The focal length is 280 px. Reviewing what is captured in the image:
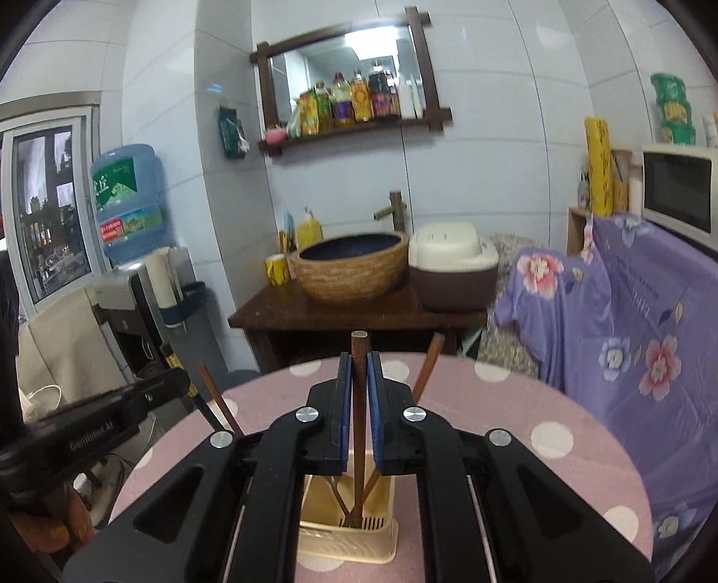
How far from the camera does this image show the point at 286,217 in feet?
3.766

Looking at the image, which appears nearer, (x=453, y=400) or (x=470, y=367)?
(x=453, y=400)

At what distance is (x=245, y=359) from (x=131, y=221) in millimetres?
671

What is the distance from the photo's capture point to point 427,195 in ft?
3.333

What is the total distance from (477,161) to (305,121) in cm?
68.1

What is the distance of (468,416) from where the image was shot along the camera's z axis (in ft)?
1.236

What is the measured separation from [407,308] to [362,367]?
64.3 centimetres

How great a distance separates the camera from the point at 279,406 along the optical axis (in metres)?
0.462

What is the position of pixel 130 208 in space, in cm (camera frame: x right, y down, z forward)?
(-72.1, -26.1, 62.7)

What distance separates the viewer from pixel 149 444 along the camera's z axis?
0.797 metres

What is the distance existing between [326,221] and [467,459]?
1.145 meters

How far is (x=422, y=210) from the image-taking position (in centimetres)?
104.5

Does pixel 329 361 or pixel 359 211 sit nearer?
pixel 329 361

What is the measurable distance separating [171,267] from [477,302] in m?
0.861

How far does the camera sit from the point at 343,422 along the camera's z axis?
0.249 feet

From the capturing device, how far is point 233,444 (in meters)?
0.062

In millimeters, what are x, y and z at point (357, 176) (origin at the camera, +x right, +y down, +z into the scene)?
(-6, -459, 1040)

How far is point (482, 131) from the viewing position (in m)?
0.861

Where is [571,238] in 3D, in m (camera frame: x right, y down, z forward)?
(0.905, -0.225, 0.913)

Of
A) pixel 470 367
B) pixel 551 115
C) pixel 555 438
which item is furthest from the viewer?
pixel 551 115

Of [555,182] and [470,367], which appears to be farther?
[555,182]

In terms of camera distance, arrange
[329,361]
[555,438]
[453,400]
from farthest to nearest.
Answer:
[329,361]
[453,400]
[555,438]

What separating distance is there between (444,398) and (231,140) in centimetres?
98.8
